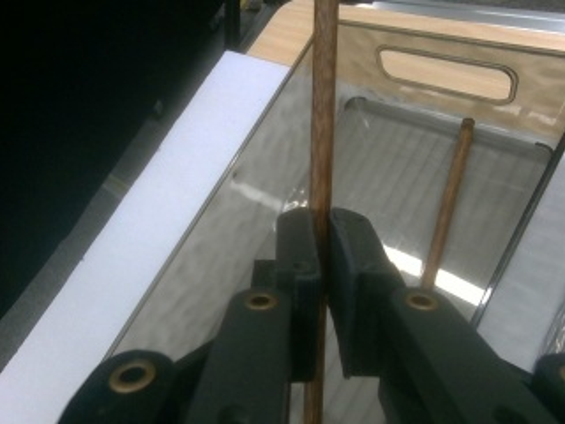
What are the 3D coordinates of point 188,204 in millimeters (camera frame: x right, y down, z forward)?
(-81, -7, 331)

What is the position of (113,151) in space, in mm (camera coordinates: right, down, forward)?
(-549, -198, 1252)

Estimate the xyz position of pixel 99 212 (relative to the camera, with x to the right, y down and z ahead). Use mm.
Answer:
(-610, 3, 1285)

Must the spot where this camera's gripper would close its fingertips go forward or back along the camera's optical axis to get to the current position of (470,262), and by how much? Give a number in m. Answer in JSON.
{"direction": "forward", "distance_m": 0.114}

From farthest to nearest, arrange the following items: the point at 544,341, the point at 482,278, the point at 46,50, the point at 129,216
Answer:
the point at 46,50, the point at 129,216, the point at 482,278, the point at 544,341

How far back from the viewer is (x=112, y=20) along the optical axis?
41.88 inches

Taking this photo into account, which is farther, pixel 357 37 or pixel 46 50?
pixel 46 50

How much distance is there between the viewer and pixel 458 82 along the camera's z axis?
231 millimetres

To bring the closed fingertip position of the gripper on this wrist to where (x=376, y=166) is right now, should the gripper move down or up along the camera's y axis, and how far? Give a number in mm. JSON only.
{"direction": "up", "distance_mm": 39}

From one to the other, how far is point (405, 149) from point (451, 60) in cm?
7.0

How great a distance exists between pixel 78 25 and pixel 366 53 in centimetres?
101.5

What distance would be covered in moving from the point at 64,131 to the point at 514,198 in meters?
1.17

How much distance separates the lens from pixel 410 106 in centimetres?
27.9

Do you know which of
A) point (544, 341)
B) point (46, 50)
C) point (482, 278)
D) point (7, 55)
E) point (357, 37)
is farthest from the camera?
point (46, 50)

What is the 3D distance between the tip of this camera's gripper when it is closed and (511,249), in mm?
95

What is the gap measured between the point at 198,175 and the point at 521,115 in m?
0.24

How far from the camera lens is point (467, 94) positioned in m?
0.24

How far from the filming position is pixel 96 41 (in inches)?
41.39

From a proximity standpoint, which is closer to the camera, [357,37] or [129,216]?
[357,37]

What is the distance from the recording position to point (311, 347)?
74 mm

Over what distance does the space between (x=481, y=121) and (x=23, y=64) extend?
1.06 metres

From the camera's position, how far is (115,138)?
1.24 metres

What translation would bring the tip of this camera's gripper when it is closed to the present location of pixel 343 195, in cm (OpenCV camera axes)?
(3.4, -1.9, 16.3)

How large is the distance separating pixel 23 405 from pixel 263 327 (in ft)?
1.18

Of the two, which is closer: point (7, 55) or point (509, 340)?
point (509, 340)

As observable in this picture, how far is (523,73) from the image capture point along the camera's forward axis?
7.79 inches

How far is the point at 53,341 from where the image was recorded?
0.33 meters
